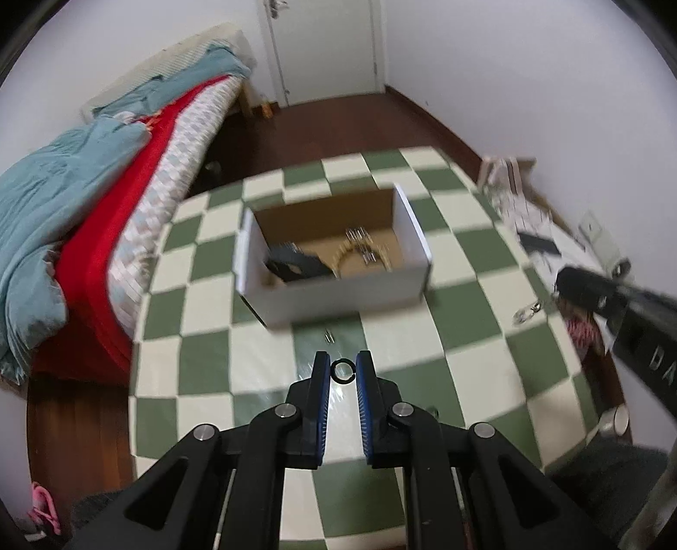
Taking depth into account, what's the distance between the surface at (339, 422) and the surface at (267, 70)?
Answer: 230.8 centimeters
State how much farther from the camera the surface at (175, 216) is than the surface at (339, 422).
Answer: 21.5 centimeters
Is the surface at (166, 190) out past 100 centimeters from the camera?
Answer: No
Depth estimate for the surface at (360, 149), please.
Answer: 130.6 centimeters
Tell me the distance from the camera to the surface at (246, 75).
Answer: 138.6 centimeters
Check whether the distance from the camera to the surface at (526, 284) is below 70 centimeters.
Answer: Yes
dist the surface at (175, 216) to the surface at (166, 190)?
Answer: 15.3 centimeters
